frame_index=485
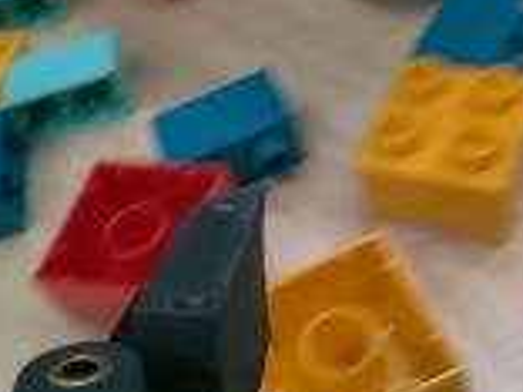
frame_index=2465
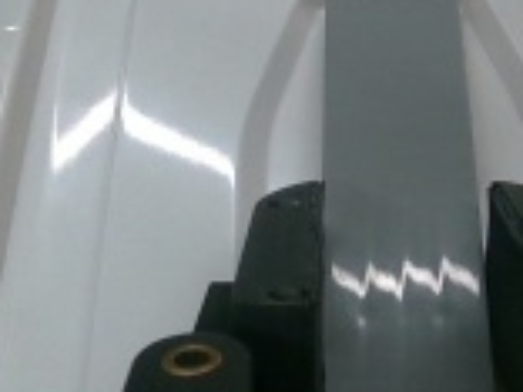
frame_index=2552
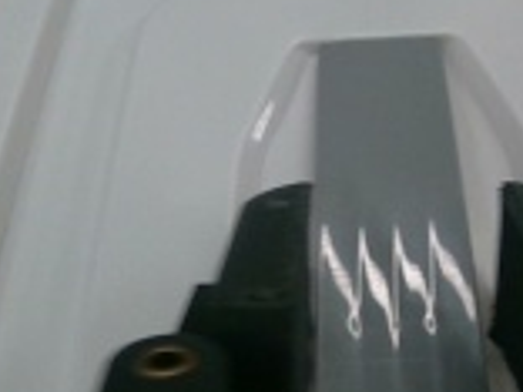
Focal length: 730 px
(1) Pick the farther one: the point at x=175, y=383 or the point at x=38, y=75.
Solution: The point at x=38, y=75.
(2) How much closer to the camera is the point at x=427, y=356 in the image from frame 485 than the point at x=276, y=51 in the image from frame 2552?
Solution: 1.3 inches.
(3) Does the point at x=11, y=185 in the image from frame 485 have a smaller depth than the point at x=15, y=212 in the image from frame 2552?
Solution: Nope.
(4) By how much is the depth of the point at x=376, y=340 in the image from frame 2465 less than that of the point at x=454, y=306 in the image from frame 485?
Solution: 1.9 inches.
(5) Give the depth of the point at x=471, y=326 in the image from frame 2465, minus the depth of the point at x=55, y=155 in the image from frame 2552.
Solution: -1.9 inches.
